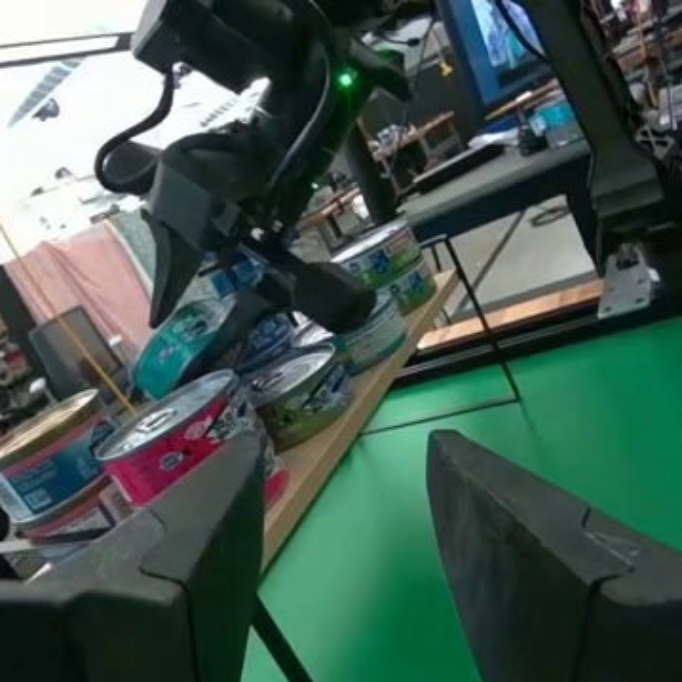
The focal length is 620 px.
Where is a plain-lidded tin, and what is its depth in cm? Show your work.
Position in the image: (179, 430)
Edge pixels: (112, 474), (246, 398)
Span in pixels = √((246 − 112)² + (474 − 398)²) = 154 px
Actual span ≈ 7.6 cm
Distance from the camera = focal length × actual span ÷ span in pixels = 620 × 7.6 ÷ 154 = 30.6 cm
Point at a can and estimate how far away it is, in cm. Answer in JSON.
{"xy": [40, 464], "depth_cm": 34.8}
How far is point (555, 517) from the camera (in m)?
0.07
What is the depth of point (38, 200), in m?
5.00
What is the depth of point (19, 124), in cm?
488.1
